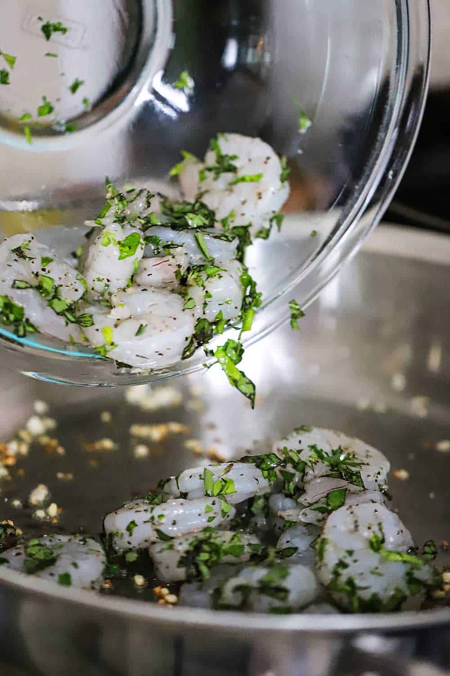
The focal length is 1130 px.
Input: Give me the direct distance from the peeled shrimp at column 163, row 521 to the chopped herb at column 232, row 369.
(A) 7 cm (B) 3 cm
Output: (A)
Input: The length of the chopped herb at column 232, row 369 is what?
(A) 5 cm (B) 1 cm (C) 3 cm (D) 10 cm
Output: (C)
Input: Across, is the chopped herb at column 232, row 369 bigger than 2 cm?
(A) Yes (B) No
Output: (B)
